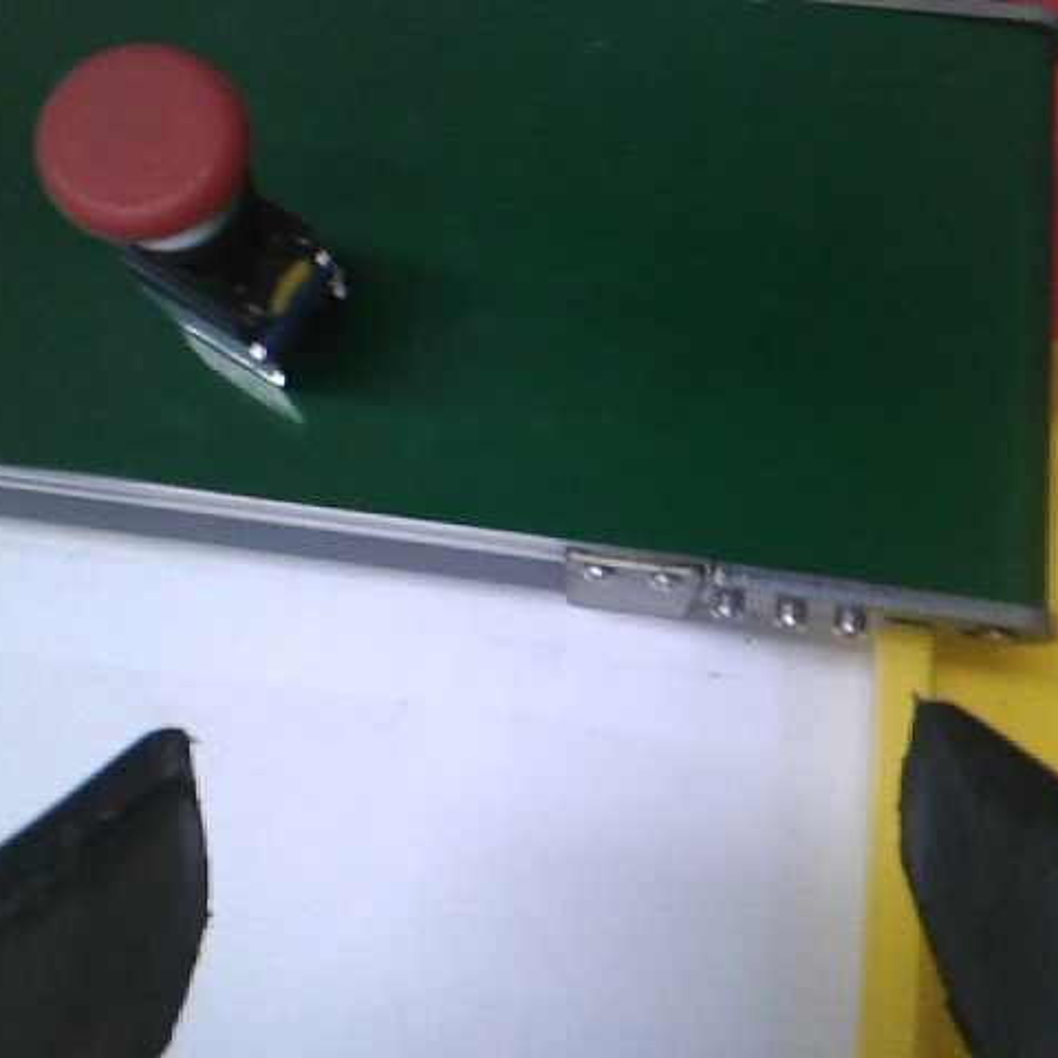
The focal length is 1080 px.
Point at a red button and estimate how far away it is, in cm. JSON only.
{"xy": [144, 131], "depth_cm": 19.5}
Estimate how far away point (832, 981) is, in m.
0.29
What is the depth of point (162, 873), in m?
0.10
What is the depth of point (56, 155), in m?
0.19
